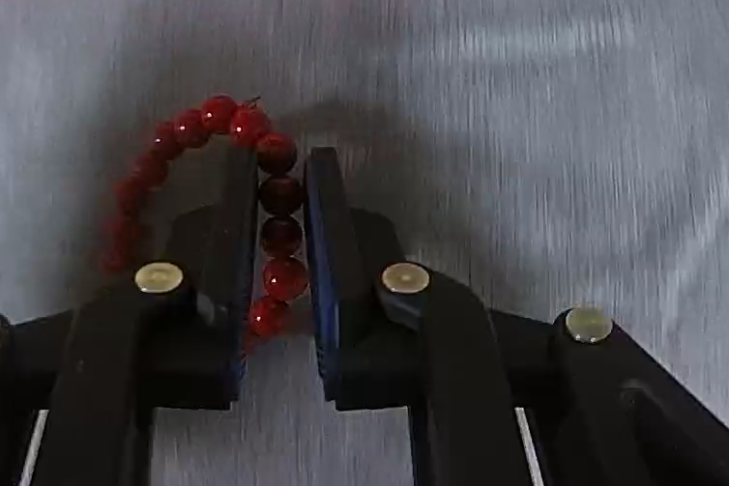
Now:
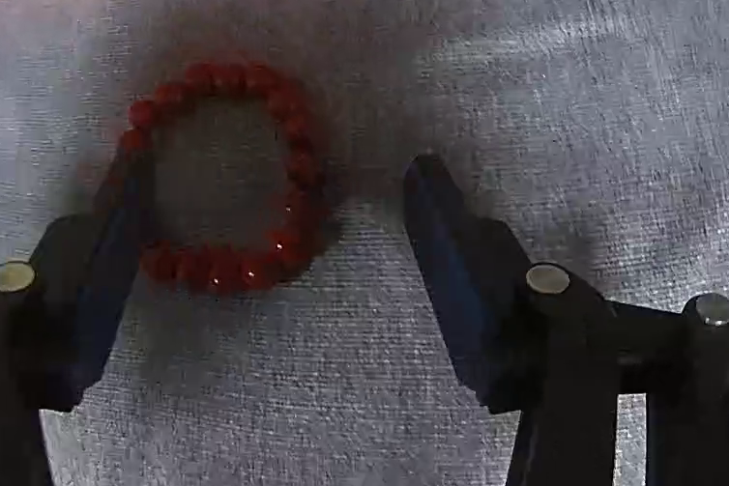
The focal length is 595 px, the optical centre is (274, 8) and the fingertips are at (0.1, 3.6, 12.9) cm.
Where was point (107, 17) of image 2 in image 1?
out of view
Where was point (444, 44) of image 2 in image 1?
[466, 37]
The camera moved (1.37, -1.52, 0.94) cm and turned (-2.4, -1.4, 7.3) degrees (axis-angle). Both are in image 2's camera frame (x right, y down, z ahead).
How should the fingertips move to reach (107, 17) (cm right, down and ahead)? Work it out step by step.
Match in image 1: out of view, so can't triangulate
Depth by eye ~ 19.3 cm
Right of the camera = (x - centre x) * depth / focal length = (107 - 274) * 19.3 / 595 = -5.4 cm
Down from the camera = (y - centre y) * depth / focal length = (17 - 8) * 19.3 / 595 = 0.3 cm
From the fingertips = (right, down, depth) - fingertips = (-5.4, 0.3, 19.3) - (0.1, 3.6, 12.9) = (-5.5, -3.3, 6.4) cm
Between the fingers? no
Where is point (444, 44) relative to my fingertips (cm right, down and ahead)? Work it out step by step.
Match in image 1: (466, 37)
Lens distortion: small
With the camera's turn undone = (466, 37) rotated by (2.4, 1.4, -7.3) degrees = (483, -13)
Disparity in y = -13 - 44 = -57 px
Pixels from centre = -13 - 8 = -21 px
Depth = (focal length * move down - pixels from centre * move ahead) / disparity = (595 * (-1.52) - (-21) * 0.94) / (-57) = (-904.4 - (-19.74)) / (-57) = -884.66 / (-57) = 15.5 cm
Right of the camera ~ 4.6 cm
Down from the camera ~ 1.0 cm
From the fingertips = (right, down, depth) - fingertips = (4.6, 1.0, 15.5) - (0.1, 3.6, 12.9) = (4.5, -2.6, 2.6) cm
Between the fingers? no
